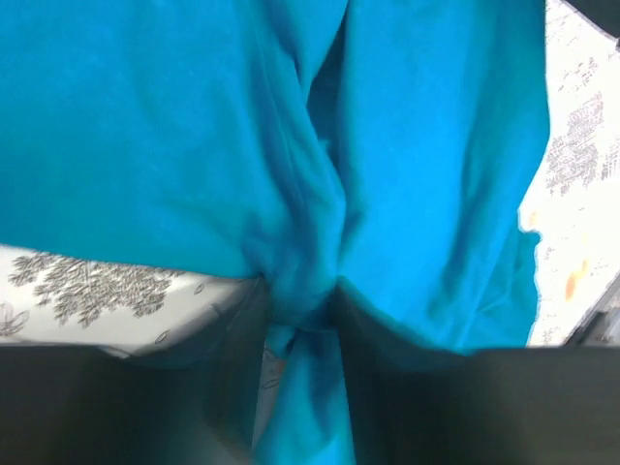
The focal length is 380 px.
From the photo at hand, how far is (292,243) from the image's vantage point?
142 millimetres

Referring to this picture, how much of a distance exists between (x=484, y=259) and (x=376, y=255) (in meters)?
0.08

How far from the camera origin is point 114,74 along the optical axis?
0.11 meters

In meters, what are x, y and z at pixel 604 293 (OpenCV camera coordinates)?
(0.396, 0.075, 0.492)

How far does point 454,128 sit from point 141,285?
15.8cm

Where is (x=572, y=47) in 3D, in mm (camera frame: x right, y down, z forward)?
(233, -163, 325)

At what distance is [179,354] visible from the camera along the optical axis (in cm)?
7.1

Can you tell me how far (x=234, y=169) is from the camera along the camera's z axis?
133 mm

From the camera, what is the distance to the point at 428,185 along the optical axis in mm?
179

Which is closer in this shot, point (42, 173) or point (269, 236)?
point (42, 173)

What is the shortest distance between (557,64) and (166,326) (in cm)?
36.0

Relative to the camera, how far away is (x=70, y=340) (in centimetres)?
12.1

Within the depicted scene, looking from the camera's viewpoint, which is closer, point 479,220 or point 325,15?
point 325,15

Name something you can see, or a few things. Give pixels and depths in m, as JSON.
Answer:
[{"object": "teal t-shirt", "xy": [301, 292], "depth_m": 0.139}]

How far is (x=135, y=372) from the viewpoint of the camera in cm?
3.8

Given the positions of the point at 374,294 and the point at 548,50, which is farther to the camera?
the point at 548,50

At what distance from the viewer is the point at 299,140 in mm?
135

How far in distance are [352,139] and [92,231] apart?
0.10 m
